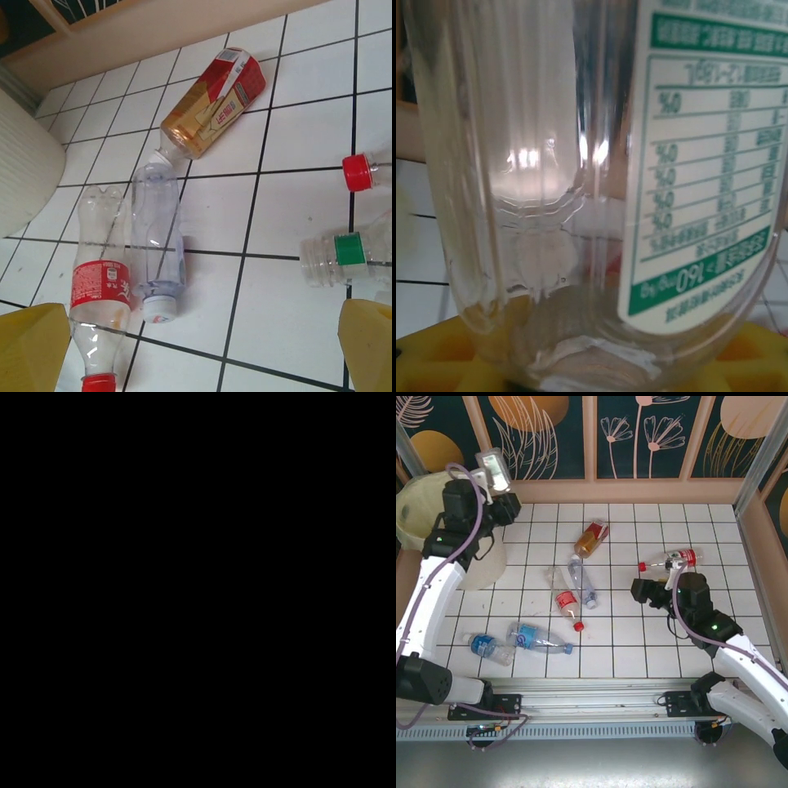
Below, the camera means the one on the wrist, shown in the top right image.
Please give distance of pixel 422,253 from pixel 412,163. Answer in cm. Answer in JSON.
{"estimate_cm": 16.0}
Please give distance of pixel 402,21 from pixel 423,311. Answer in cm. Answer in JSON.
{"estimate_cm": 33.9}
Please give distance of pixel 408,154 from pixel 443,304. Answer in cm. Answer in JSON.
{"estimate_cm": 24.5}
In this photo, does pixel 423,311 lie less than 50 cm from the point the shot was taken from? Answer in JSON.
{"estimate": true}
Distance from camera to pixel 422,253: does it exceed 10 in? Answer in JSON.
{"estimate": true}
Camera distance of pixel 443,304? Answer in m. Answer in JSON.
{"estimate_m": 0.408}
